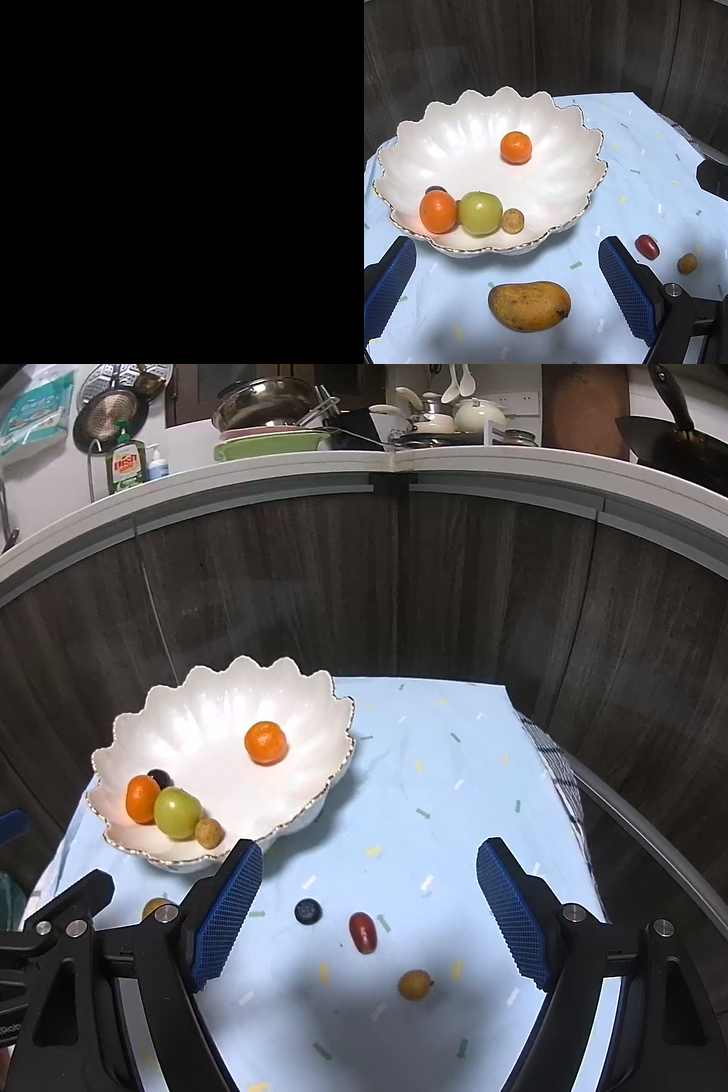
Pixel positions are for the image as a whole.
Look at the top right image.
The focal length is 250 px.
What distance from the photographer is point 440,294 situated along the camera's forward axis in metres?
0.223

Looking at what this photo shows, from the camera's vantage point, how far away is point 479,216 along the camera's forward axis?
24.4cm

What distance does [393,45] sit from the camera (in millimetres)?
337

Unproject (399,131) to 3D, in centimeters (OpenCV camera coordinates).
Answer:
(-20.5, -7.1, 30.0)

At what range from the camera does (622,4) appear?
0.411 m

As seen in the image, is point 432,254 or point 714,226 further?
point 714,226

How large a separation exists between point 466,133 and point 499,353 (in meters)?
0.311

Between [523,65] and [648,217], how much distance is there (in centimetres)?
53.9

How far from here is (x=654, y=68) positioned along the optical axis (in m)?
0.467

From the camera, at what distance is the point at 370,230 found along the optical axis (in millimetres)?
254

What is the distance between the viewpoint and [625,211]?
1.013ft

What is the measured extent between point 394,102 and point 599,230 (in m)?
0.432

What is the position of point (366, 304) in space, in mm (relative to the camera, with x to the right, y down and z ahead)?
(-55, 41, 57)

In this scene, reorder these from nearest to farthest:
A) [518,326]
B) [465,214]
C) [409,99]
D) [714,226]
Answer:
[518,326] < [465,214] < [714,226] < [409,99]

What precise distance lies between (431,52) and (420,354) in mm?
503

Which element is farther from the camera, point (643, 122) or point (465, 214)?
point (643, 122)

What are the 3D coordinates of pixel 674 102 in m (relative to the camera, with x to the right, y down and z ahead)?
(0.293, -0.169, 0.482)

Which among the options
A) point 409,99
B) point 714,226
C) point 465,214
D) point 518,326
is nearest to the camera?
point 518,326

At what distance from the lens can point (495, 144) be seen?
377mm

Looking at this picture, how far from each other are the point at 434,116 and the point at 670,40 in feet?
1.546

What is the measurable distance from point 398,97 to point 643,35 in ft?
1.711

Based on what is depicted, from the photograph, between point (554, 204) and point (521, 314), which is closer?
point (521, 314)

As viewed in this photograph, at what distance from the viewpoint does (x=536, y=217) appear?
0.289 m
